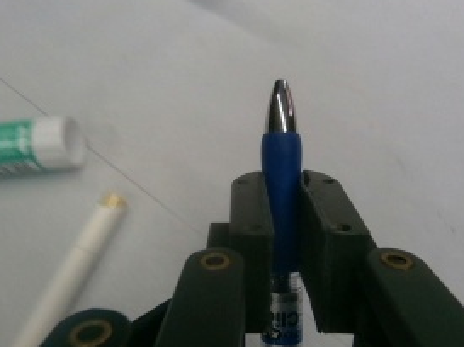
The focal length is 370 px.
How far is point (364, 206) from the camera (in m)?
0.174
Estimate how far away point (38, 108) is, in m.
0.203
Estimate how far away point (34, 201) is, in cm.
18.2
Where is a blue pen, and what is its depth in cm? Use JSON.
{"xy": [281, 138], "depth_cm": 10.3}
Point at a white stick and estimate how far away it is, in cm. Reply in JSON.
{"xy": [63, 288], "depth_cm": 15.6}
